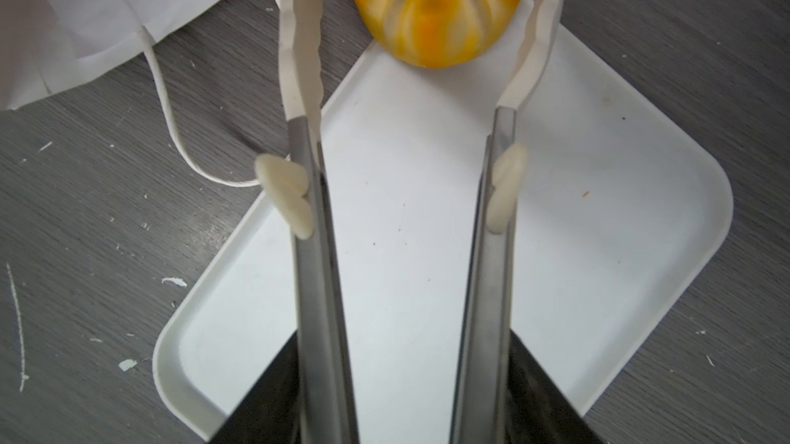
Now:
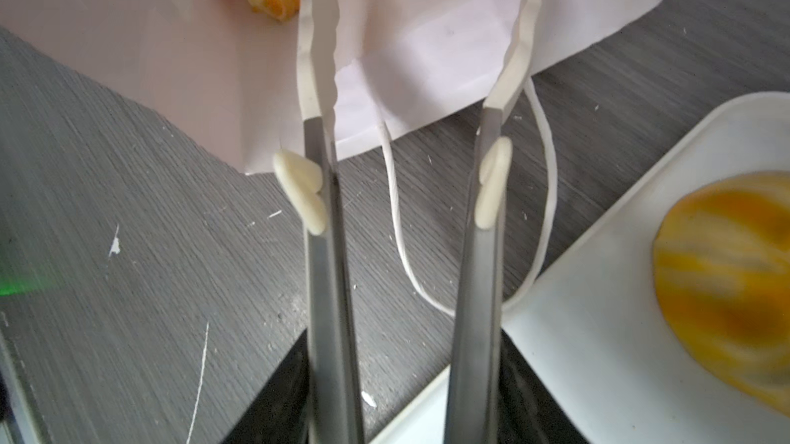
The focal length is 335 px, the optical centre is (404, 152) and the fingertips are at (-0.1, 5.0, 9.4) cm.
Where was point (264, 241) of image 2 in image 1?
[42, 175]
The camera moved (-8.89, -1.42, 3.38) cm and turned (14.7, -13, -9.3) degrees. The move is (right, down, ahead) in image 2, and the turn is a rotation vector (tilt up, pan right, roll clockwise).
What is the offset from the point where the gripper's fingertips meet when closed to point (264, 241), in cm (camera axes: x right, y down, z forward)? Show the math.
Match in image 1: (42, 175)
Lens distortion: small
With the camera's turn undone = (42, 175) rotated by (-14.7, 13, 9.3) degrees = (164, 207)
Disparity in x = 164 - 264 = -100 px
Pixels from centre = 164 - 404 = -240 px
Depth = (focal length * move right - pixels from centre * move ahead) / disparity = (335 * (-8.89) - (-240) * 3.38) / (-100) = (-2978.15 - (-811.2)) / (-100) = -2166.95 / (-100) = 21.7 cm
Right of the camera ≈ -9.1 cm
Down from the camera ≈ 5.4 cm
From the fingertips = (right, down, depth) - fingertips = (-9.1, 5.4, 21.7) - (-0.1, 5.0, 9.4) = (-9.0, 0.4, 12.3) cm
If I closed now, would that point be between the fingertips? no
